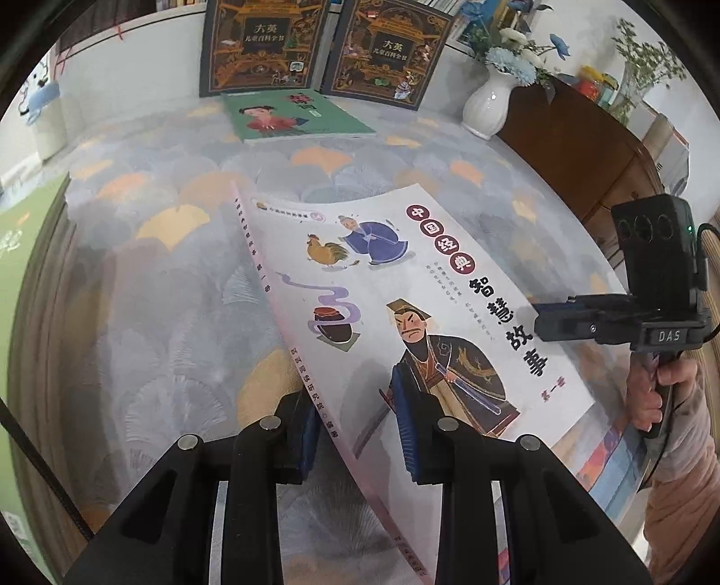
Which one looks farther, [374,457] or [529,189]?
[529,189]

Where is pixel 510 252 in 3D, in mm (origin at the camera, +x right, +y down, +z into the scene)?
(148, -46, 235)

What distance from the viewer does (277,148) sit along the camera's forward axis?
0.24 metres

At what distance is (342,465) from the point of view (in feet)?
0.36

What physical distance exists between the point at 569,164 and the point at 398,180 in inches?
18.93

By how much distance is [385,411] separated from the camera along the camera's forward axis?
0.12 metres

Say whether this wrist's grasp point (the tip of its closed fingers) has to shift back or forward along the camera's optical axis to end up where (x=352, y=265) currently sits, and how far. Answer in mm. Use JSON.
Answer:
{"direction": "forward", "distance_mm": 37}

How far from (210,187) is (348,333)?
0.16m

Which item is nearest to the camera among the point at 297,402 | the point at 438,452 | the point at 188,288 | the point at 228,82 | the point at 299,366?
the point at 438,452

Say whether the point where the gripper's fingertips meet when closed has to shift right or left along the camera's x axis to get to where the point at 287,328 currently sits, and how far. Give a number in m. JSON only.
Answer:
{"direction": "left", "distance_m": 0.033}

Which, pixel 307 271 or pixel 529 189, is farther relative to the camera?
pixel 529 189

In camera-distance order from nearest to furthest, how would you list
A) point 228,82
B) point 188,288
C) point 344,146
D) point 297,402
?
1. point 297,402
2. point 188,288
3. point 344,146
4. point 228,82

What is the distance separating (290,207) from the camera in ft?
0.61

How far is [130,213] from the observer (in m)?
0.15

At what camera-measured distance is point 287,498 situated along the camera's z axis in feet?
0.32

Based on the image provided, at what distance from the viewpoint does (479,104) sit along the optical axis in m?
0.43

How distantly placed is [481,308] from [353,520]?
0.15 metres

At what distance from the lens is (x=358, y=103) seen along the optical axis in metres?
0.40

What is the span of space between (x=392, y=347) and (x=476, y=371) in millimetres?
55

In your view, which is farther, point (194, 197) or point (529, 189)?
point (529, 189)

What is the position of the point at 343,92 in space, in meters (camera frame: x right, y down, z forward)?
(-0.026, -0.382, 0.404)

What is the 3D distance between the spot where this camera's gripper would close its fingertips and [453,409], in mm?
58

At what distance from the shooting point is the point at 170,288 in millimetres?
134

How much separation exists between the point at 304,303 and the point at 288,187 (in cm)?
11.8

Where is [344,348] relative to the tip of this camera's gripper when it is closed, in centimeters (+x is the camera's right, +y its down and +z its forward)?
(-0.6, -1.1, 0.1)

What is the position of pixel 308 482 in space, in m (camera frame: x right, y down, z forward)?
(-0.022, 0.082, 0.103)

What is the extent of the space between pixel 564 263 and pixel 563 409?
20.0cm
